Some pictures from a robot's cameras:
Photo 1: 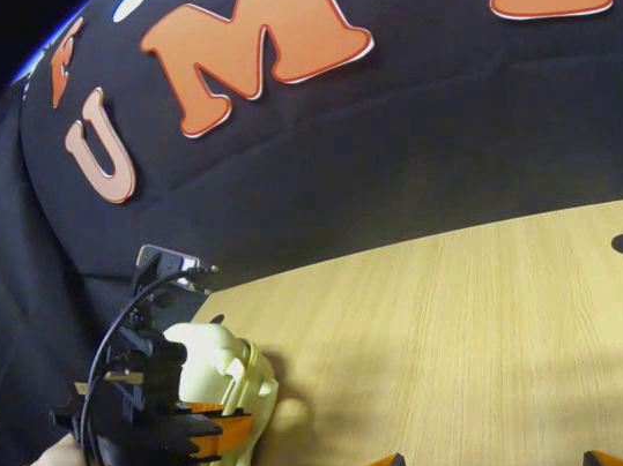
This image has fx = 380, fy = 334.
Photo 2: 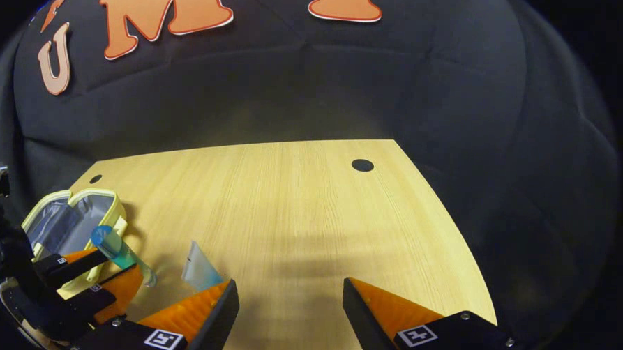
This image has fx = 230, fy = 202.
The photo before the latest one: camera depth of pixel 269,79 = 523mm
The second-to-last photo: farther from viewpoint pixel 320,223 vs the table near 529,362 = pixel 320,223
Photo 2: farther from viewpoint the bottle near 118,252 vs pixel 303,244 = pixel 303,244
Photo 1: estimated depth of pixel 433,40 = 412mm
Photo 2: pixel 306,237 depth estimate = 356mm
